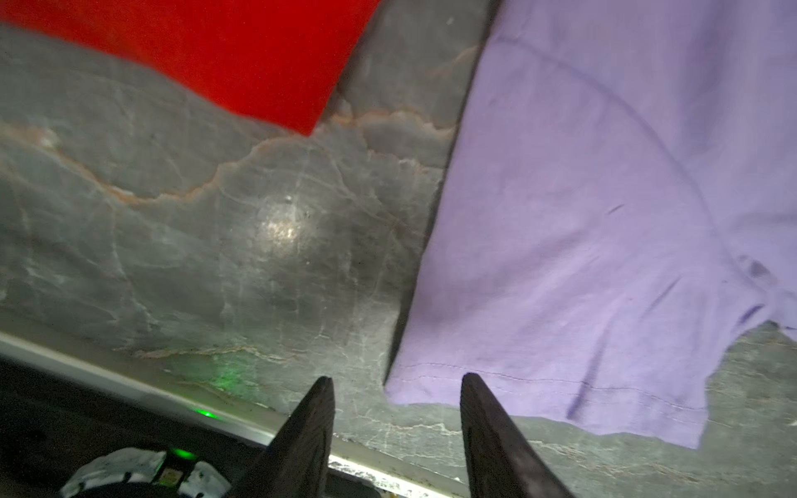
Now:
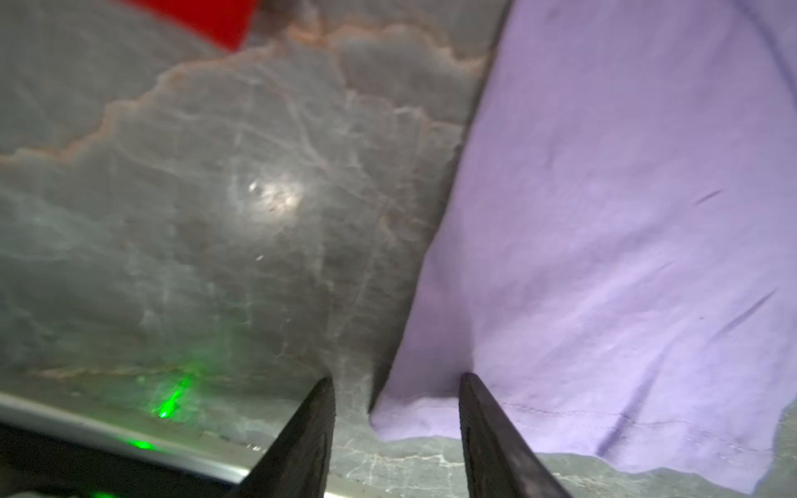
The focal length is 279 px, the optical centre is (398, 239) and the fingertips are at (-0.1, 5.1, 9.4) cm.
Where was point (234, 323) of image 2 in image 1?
[286, 312]
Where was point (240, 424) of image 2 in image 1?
[284, 396]
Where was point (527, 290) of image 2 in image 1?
[495, 280]
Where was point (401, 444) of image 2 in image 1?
[409, 413]
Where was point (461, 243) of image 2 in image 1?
[446, 247]
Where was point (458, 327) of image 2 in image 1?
[448, 310]
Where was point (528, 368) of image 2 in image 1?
[503, 343]
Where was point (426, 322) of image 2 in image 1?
[424, 307]
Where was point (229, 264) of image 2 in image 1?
[286, 267]
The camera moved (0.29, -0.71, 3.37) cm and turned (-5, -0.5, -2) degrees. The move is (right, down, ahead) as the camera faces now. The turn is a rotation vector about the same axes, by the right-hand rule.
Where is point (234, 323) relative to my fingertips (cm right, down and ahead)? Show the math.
Match in image 1: (286, 312)
Lens distortion: small
Without the rotation = (286, 312) rotated by (5, 0.5, 2) degrees = (289, 283)
Disparity in x = 289 - 234 = 55 px
Pixels from centre = 289 - 398 = -109 px
Depth = (focal length * move right - pixels from centre * move ahead) / disparity = (279 * 0.29 - (-109) * 3.37) / 55 = (80.91 - (-367.33)) / 55 = 448.24 / 55 = 8.1 cm
Right of the camera ≈ -4.8 cm
Down from the camera ≈ 2.3 cm
Offset = (right, down, depth) - fingertips = (-4.8, 2.3, 8.1) - (-0.1, 5.1, 9.4) = (-4.7, -2.8, -1.3) cm
Between the fingers? no
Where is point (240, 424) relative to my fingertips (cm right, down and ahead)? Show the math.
Match in image 1: (284, 396)
Lens distortion: small
Without the rotation = (284, 396) rotated by (5, 0.5, 2) degrees = (287, 361)
Disparity in y = 361 - 424 = -63 px
Pixels from centre = 361 - 239 = 122 px
Depth = (focal length * move down - pixels from centre * move ahead) / disparity = (279 * (-0.71) - 122 * 3.37) / (-63) = (-198.09 - 411.14) / (-63) = -609.23 / (-63) = 9.7 cm
Right of the camera ≈ -5.5 cm
Down from the camera ≈ 6.0 cm
Offset = (right, down, depth) - fingertips = (-5.5, 6.0, 9.7) - (-0.1, 5.1, 9.4) = (-5.4, 0.9, 0.3) cm
Between the fingers? no
